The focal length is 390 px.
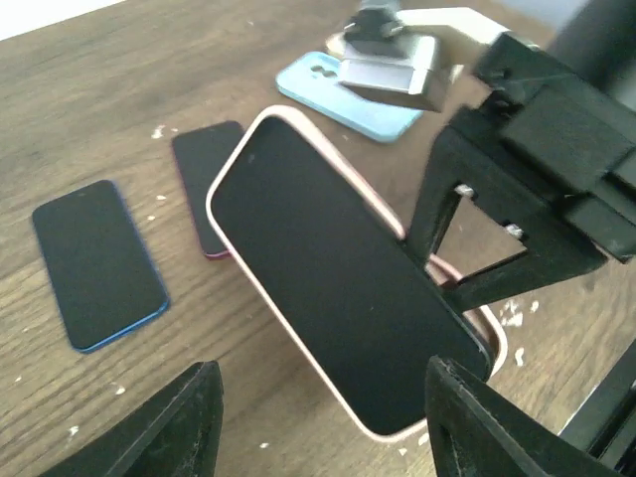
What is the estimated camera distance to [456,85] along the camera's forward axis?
0.44 m

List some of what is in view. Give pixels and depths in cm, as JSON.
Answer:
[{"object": "light blue case", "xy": [343, 99], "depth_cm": 41.8}, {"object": "pink phone case", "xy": [389, 214], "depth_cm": 16.1}]

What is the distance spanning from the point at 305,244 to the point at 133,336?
0.564 ft

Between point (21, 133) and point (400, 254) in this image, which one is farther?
point (21, 133)

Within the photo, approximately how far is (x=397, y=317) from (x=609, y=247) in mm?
79

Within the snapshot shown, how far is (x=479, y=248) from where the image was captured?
0.32 m

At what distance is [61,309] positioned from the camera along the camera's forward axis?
279mm

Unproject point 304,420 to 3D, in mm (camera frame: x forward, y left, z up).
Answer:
(247, 11, -114)

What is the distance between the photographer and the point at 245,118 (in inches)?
15.99

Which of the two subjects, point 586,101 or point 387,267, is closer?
point 586,101

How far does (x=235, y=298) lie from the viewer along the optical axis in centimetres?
29.3

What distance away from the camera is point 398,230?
160mm

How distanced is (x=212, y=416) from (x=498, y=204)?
0.351 feet

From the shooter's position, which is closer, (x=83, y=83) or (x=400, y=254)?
(x=400, y=254)

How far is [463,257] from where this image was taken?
314 mm

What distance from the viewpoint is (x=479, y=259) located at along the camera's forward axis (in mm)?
313

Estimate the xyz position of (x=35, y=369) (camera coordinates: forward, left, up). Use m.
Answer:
(0.263, 0.196, -0.087)
